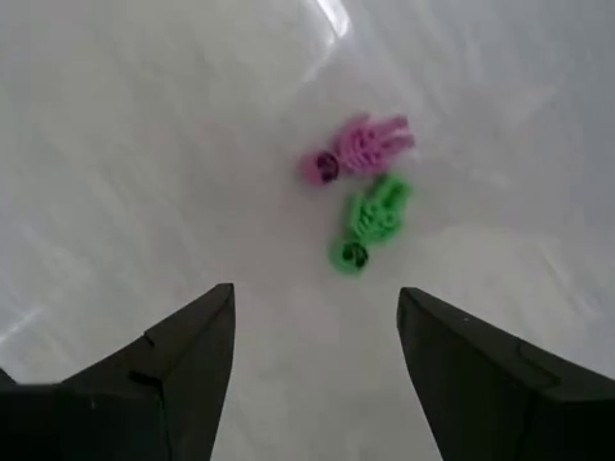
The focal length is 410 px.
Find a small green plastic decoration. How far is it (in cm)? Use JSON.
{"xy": [374, 222], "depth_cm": 14.0}
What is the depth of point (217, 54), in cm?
13.6
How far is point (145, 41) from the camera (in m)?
0.134
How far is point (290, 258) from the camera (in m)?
0.147
